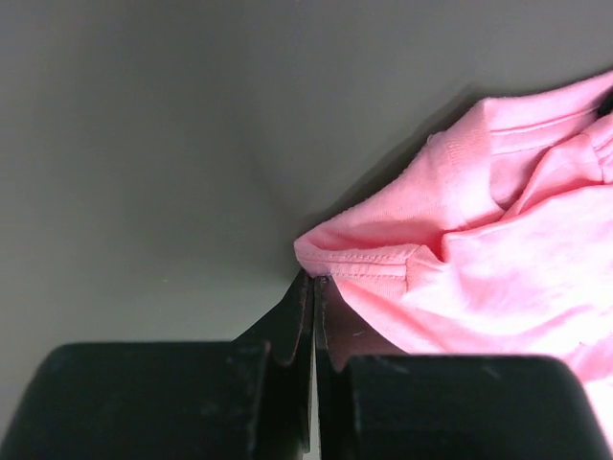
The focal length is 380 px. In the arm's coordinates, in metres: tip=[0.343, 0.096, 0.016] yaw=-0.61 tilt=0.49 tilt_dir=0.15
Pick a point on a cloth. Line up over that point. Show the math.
Cloth: at (482, 253)
Spot straight below the gripper: (310, 273)
Error right in the picture ≈ 0.066 m
Error up in the picture ≈ 0.006 m
Picture right, in the arm's axes = (cos(yaw), sin(yaw)) = (cos(-0.61), sin(-0.61)) = (0.820, -0.573)
Picture up, in the arm's axes = (-sin(yaw), cos(yaw)) = (0.573, 0.820)
Move = error right × picture right + error up × picture up = 0.066 × (0.820, -0.573) + 0.006 × (0.573, 0.820) = (0.058, -0.033) m
Goal = tip + move = (0.343, 0.096) + (0.058, -0.033) = (0.401, 0.063) m
Distance to move = √(0.058² + (-0.033)²) = 0.067 m
Lined up already (within 0.02 m)? 0.067 ≥ 0.02, so no
